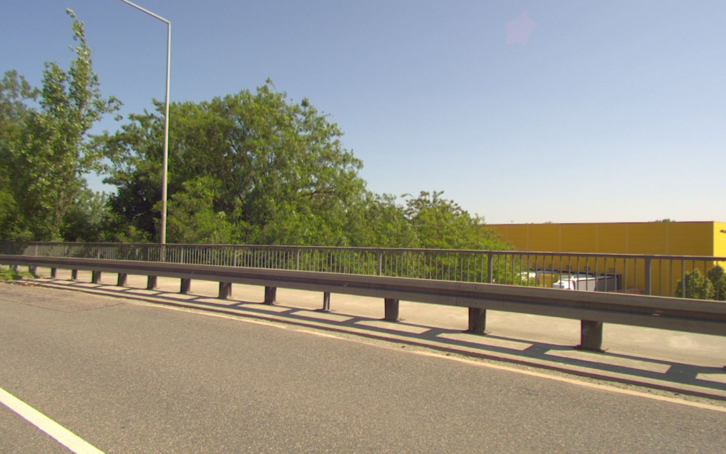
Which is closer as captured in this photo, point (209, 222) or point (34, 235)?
point (209, 222)

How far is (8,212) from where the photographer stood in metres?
23.2

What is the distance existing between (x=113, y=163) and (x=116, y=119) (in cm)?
467

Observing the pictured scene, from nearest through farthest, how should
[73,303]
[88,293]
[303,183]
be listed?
[73,303]
[88,293]
[303,183]

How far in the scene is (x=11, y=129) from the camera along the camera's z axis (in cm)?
2286

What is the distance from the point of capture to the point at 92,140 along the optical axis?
1006 inches

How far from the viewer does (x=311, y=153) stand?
22.5m

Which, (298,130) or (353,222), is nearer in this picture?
(353,222)

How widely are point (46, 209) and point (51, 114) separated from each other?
408 cm

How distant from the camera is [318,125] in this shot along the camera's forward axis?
74.7 feet

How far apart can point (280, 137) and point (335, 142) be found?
2645 mm

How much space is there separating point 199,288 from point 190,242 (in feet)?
15.5

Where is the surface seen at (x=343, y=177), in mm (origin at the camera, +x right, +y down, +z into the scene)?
(-928, -2220, 22088)

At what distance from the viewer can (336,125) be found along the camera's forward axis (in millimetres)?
23726

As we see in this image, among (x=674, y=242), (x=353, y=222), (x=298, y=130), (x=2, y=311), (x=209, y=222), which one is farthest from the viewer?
(x=674, y=242)

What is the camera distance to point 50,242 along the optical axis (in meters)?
20.8

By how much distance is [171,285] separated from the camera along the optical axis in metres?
12.2

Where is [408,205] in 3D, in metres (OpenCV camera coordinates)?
(3.71, -1.74, 40.21)

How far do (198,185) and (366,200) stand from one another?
9.23m

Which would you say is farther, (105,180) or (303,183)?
(105,180)

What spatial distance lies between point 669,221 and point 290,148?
84.1 m

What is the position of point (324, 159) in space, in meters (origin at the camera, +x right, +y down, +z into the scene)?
(-1.89, -3.25, 23.50)

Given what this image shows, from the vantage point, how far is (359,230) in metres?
21.2
